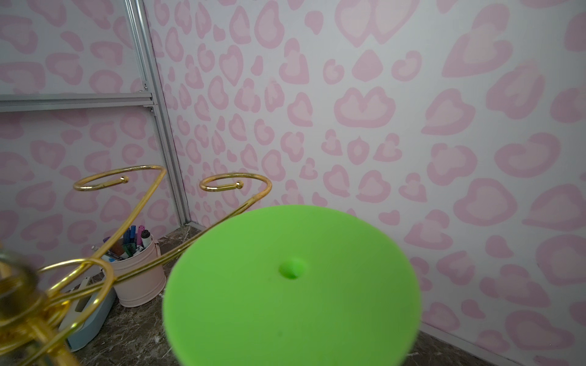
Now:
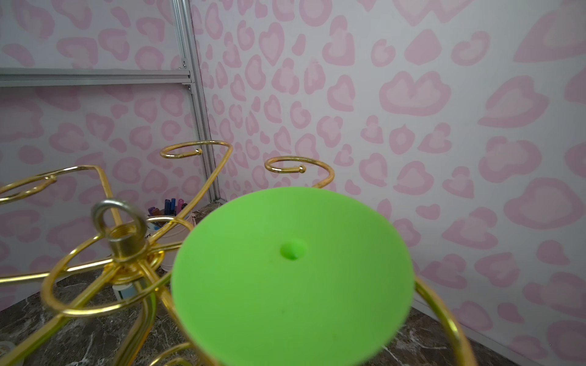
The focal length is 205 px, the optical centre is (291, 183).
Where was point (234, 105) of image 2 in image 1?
[199, 126]
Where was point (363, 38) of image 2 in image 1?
[314, 58]
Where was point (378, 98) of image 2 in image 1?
[333, 112]
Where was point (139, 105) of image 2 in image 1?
[95, 129]
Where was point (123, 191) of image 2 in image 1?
[77, 222]
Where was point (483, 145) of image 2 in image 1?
[428, 151]
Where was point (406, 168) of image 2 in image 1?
[365, 178]
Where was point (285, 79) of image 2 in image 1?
[246, 98]
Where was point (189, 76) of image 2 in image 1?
[151, 98]
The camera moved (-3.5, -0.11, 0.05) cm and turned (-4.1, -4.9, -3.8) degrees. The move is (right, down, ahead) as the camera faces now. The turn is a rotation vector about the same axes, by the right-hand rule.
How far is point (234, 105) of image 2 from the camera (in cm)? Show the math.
Same point in image 1: (199, 126)
Lens distortion: small
With the camera's turn undone = (199, 126) rotated by (4.1, 4.9, 3.8) degrees = (222, 107)
Shift in x = 222 − 234 = -12 px
Pixels from centre = 222 − 291 = -69 px
Depth = (focal length × move right − pixels from centre × move ahead) / shift = (205 × (-3.5) − (-69) × 0.05) / (-12) = (-717.5 − (-3.45)) / (-12) = -714.05 / (-12) = 59.5 cm
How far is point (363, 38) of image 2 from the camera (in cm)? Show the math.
Same point in image 1: (314, 58)
Lens distortion: small, but non-square pixels can throw off triangulation
Estimated depth ≈ 35.2 cm
